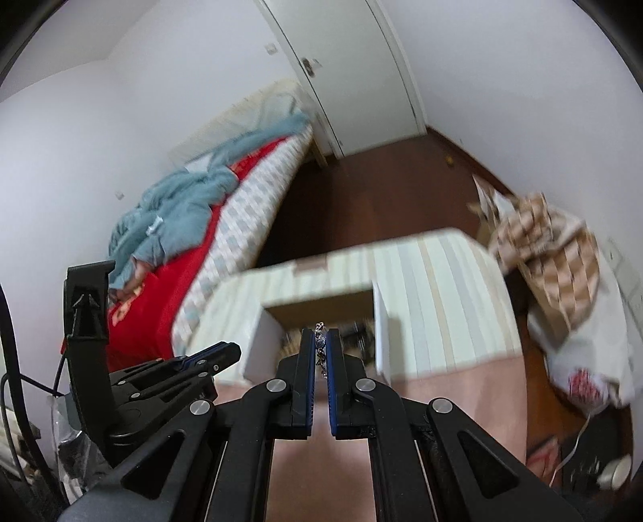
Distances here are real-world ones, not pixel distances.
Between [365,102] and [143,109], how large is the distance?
91.58 inches

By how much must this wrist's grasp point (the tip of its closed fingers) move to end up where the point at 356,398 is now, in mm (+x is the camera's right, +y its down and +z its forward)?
(11, 4, -57)

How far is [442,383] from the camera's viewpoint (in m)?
0.249

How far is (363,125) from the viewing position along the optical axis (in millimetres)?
1979

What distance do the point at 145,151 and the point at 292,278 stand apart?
272.3 cm

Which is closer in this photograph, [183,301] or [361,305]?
[361,305]

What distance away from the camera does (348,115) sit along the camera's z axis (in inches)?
75.42

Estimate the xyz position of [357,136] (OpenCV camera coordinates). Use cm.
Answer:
(36.3, -129.0, 206.9)

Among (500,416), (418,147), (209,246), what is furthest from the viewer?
(418,147)

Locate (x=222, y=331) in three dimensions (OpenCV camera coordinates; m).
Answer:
(-0.197, 0.120, 0.469)

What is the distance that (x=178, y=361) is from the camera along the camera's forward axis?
169mm

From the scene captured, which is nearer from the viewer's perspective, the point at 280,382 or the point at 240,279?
the point at 280,382

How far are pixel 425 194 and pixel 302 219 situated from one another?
2.632 ft

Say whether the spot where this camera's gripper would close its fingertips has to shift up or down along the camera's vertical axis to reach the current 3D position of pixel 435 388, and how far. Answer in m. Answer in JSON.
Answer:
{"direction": "down", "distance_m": 0.102}

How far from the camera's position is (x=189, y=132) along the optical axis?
198.8 centimetres

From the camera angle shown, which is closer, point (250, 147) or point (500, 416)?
point (500, 416)

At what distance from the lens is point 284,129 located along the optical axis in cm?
157.1

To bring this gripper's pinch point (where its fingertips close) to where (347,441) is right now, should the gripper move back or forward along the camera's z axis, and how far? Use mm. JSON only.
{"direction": "forward", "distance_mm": 117}

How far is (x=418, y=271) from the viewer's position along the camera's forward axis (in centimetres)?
37.8

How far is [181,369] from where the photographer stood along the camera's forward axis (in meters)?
0.160

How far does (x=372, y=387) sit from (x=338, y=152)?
244.9 centimetres

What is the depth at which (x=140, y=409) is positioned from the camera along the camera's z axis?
89mm

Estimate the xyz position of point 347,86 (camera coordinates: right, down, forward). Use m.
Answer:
(0.242, -1.640, 1.713)

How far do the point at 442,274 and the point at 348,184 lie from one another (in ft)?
5.016

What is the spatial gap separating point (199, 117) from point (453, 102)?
87.31 inches

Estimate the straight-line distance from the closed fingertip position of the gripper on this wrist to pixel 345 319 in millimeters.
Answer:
245

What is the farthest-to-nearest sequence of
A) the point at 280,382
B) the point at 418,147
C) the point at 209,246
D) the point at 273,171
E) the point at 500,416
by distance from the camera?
the point at 418,147 → the point at 273,171 → the point at 209,246 → the point at 500,416 → the point at 280,382
